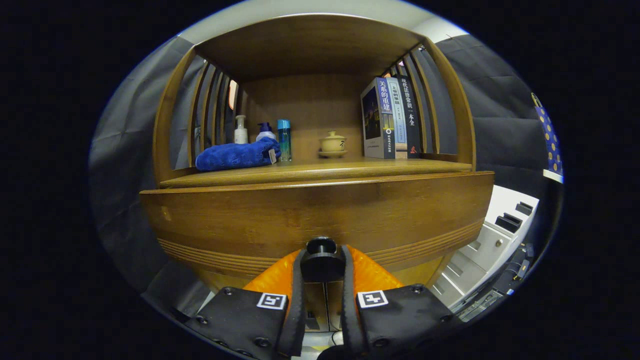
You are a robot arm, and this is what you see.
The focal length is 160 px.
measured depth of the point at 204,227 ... 16 centimetres.
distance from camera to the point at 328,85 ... 51 centimetres.
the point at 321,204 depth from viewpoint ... 16 centimetres.
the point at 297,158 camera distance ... 56 centimetres.
